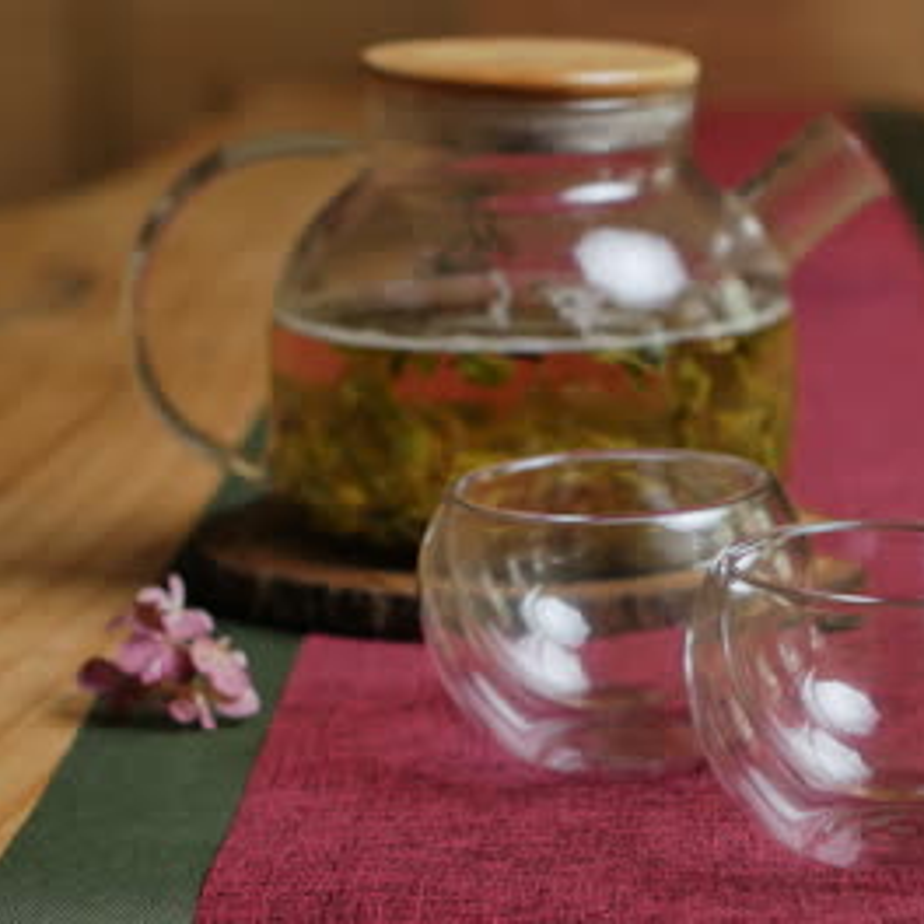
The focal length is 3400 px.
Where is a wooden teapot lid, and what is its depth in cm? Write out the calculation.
Location: (537, 64)
Endpoints: (365, 61), (698, 71)
Apparent size = sqrt((698 - 365)^2 + (71 - 61)^2) = 333 px
True size: about 8.3 cm
Depth = focal length * true size / apparent size = 3400 * 8.3 / 333 = 84.7 cm
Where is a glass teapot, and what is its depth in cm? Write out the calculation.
Location: (523, 278)
Endpoints: (145, 390), (880, 173)
Apparent size = sqrt((880 - 145)^2 + (390 - 173)^2) = 766 px
True size: about 19.4 cm
Depth = focal length * true size / apparent size = 3400 * 19.4 / 766 = 86.1 cm
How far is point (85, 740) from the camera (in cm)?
77.5
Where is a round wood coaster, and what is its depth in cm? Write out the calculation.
Location: (379, 586)
Endpoints: (183, 565), (848, 586)
Apparent size = sqrt((848 - 183)^2 + (586 - 565)^2) = 665 px
True size: about 16.7 cm
Depth = focal length * true size / apparent size = 3400 * 16.7 / 665 = 85.4 cm
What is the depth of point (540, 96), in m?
0.837
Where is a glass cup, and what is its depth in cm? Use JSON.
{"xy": [901, 687], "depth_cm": 70.2}
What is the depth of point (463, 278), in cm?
86.4
